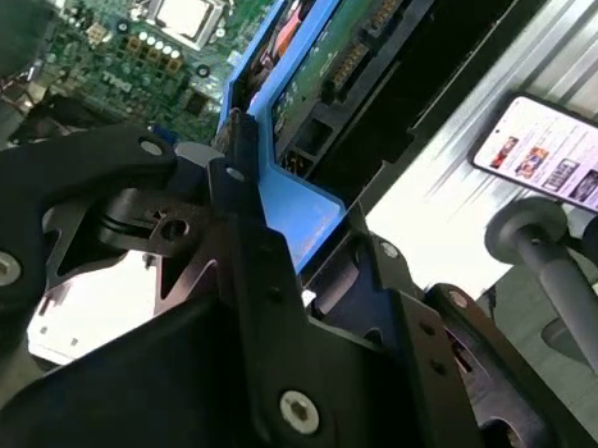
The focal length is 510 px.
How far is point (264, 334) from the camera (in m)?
0.073
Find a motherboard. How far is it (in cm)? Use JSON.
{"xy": [160, 18], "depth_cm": 40.9}
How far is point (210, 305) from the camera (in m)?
0.082
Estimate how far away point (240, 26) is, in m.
0.415
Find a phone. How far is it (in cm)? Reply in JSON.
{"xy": [538, 146], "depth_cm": 46.4}
